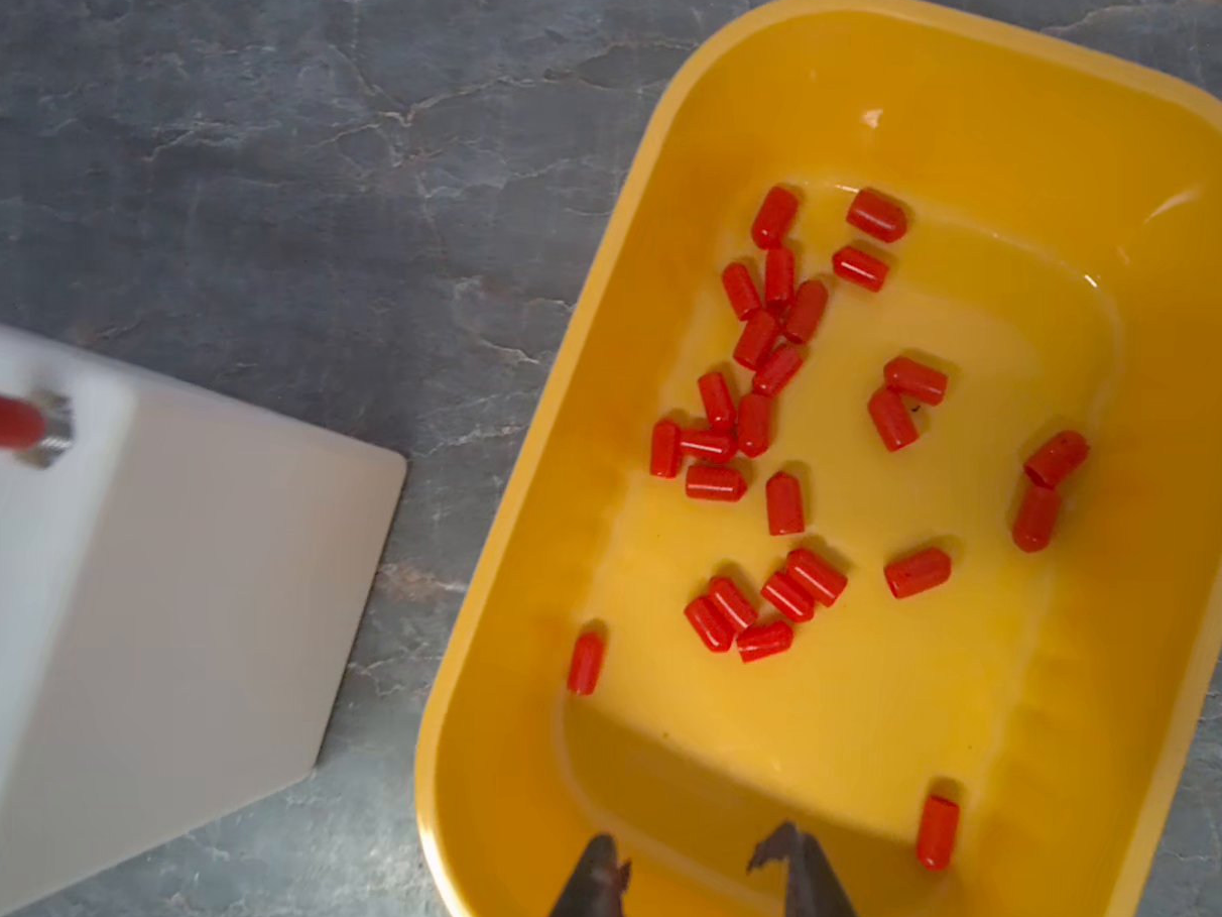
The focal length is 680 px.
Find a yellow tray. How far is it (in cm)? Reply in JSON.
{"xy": [1109, 268], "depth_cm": 21.2}
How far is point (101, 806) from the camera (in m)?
0.153
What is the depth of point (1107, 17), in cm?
23.3
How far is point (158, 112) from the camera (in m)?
0.270
